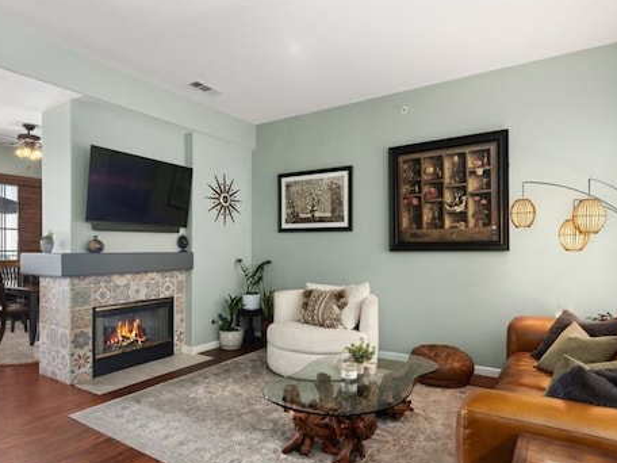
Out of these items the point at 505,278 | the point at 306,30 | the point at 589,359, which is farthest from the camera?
the point at 505,278

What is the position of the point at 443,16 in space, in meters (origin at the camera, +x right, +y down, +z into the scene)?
(1.01, -1.60, 2.94)

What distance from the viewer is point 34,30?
308 cm

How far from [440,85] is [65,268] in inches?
162

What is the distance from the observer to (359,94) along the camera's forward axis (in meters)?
4.41

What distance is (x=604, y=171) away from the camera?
10.9 feet

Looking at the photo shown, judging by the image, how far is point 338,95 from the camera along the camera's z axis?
4.45 m

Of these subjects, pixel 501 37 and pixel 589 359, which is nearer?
pixel 589 359

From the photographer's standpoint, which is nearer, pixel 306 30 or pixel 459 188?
pixel 306 30

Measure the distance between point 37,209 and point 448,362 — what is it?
677cm

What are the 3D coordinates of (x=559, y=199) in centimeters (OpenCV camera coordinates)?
(227, -28, 348)

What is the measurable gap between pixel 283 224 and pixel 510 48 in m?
3.10

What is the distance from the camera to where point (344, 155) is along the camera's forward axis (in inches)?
186

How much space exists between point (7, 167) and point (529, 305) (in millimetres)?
7484

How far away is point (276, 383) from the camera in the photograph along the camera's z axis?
2.47 m

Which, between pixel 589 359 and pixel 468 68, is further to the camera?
pixel 468 68

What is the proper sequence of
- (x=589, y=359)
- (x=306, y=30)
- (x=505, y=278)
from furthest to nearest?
(x=505, y=278), (x=306, y=30), (x=589, y=359)

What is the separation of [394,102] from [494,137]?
119 cm

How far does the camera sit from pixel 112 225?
4009mm

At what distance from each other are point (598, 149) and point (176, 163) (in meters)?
4.31

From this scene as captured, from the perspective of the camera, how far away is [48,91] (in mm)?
3430

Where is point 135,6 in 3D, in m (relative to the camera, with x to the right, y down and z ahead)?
(-1.23, -1.60, 2.79)

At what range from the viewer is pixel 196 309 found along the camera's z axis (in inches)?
182
